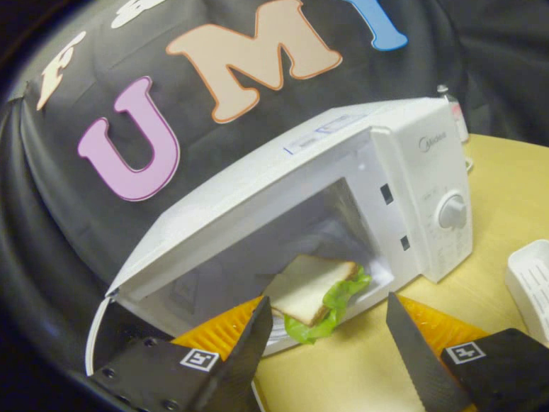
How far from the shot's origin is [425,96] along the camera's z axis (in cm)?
50.5

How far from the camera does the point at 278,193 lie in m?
0.176

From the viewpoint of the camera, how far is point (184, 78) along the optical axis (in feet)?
1.351

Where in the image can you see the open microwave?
(324,193)

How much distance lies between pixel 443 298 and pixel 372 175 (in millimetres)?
213

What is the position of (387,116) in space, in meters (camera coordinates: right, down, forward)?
(0.095, -0.091, 0.169)

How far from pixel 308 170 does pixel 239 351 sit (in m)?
0.146

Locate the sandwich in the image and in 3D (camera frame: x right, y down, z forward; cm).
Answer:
(315,290), at (4.6, 11.7, 25.7)

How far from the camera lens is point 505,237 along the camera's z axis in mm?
199

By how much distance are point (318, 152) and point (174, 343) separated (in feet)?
0.558

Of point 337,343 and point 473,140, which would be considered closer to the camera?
point 337,343

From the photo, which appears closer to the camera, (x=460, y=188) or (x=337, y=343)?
(x=460, y=188)

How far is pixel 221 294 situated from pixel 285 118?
0.441 m

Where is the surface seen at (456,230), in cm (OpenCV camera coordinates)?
(19.6, 3.2, 18.9)

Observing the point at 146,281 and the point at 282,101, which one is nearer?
the point at 146,281

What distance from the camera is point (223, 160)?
510 millimetres

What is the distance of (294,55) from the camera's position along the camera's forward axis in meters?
0.424

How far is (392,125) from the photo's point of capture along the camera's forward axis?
0.487 feet

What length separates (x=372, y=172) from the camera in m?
0.189
